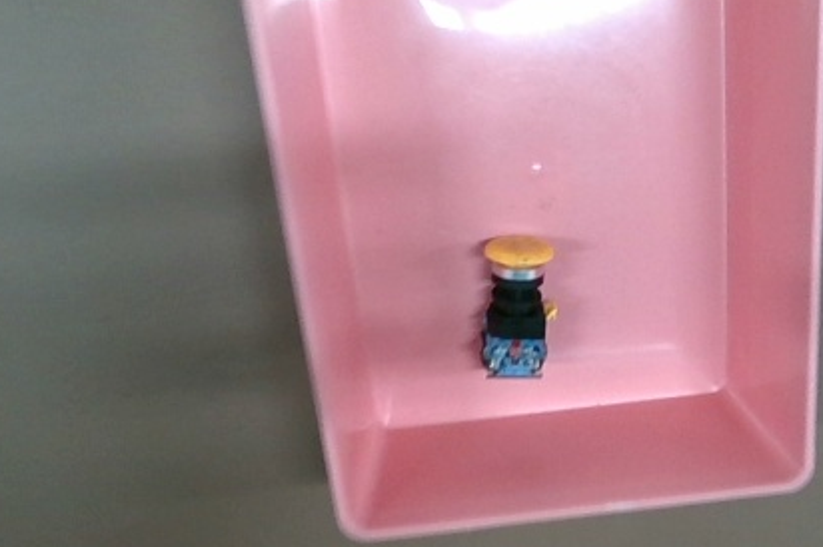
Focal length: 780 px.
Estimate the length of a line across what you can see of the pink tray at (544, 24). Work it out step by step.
True size ≈ 24.3 cm
Opposite edges: (276, 176), (820, 176)
Size in pixels = 820 - 276 = 544 px
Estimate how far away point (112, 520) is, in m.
0.494
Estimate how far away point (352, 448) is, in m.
0.420
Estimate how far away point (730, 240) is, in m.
0.448
